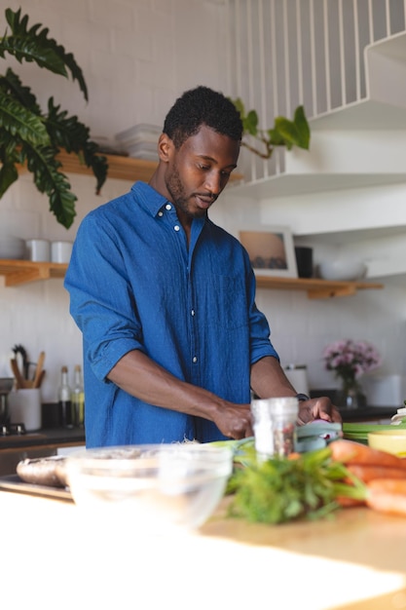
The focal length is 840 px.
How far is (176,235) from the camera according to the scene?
218 centimetres

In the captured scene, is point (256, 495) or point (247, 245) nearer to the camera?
point (256, 495)

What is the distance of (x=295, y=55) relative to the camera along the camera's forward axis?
505 centimetres

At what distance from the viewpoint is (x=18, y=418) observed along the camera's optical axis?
363 centimetres

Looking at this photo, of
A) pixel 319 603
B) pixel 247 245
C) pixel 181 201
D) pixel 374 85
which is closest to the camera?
pixel 319 603

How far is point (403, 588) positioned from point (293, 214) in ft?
13.5

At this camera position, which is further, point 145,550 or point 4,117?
point 4,117

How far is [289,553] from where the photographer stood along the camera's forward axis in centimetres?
93

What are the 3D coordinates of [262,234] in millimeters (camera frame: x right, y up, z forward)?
(330, 393, 4672)

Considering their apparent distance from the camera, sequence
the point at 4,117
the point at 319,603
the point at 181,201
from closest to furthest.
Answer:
the point at 319,603
the point at 181,201
the point at 4,117

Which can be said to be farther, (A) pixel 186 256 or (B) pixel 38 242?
(B) pixel 38 242

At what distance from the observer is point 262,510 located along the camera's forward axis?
3.42ft

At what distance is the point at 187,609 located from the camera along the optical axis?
2.63ft

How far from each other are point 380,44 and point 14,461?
97.1 inches

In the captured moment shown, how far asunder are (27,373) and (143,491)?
9.44ft

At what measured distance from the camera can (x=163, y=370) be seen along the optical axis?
1790mm

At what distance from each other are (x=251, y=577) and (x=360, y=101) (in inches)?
134

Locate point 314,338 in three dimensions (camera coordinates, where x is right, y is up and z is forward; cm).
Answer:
(67, -20, 501)

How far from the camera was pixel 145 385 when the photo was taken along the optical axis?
1.79 m

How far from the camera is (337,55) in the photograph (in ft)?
16.7

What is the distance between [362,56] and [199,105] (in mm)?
3286

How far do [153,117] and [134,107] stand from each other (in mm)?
119

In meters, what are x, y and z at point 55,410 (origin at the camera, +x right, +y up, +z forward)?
(-0.68, -0.49, 3.88)
